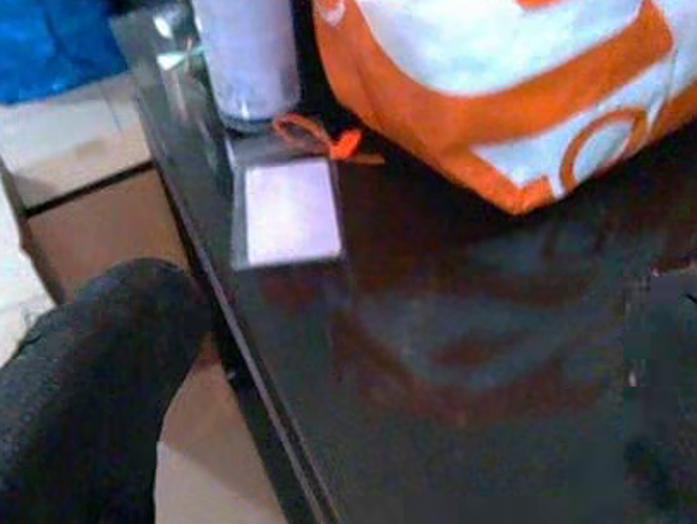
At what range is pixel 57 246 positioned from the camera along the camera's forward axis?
34.07 inches

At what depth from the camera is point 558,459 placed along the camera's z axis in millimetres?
308

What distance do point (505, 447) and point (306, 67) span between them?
0.284 m

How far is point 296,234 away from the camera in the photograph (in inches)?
15.40

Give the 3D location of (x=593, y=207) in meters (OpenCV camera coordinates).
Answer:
(0.141, -0.031, 0.399)

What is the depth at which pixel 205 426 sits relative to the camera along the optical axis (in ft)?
2.954

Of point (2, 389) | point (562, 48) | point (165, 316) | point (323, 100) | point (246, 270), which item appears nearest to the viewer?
point (2, 389)

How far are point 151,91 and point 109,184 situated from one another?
1.421 ft

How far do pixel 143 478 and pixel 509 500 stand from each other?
0.248 meters

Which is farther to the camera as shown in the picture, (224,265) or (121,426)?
(224,265)

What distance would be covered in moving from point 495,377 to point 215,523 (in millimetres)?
602

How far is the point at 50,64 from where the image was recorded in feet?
4.433

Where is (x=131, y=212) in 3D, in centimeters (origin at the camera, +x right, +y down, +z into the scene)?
(-26.8, -6.0, 85.4)

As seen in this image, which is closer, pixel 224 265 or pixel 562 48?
pixel 562 48

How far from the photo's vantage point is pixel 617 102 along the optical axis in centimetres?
35.2

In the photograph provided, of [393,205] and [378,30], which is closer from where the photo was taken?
[378,30]

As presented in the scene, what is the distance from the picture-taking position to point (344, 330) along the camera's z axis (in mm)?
361

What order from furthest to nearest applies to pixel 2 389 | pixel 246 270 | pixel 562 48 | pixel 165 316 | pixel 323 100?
pixel 323 100
pixel 246 270
pixel 562 48
pixel 165 316
pixel 2 389

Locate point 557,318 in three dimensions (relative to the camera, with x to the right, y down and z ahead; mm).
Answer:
(106, 29, 353)

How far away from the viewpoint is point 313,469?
31.9 cm

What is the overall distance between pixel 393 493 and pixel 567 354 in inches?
4.30

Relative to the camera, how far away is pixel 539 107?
34.3 cm

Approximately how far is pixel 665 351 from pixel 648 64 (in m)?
0.297
